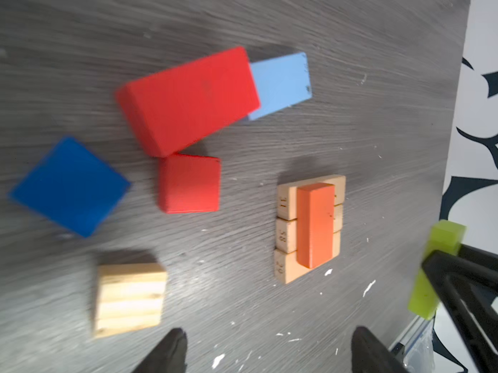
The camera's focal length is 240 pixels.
Q1. The distance from the gripper fingertips to the orange bar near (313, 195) is what? (in inches) Roughly is fine. Leave out the unit.
A1. 4

Q2. The distance from the gripper fingertips to the short tan block near (132, 285) is what? (in inches) Roughly is fine. Leave out the unit.
A2. 3

Q3. The distance from the gripper fingertips to the lime green block near (447, 231) is what? (in inches) Roughly is fine. Leave out the unit.
A3. 5

Q4. The distance from the gripper fingertips to the red cube near (189, 173) is what? (in inches) Roughly is fine. Leave out the unit.
A4. 3

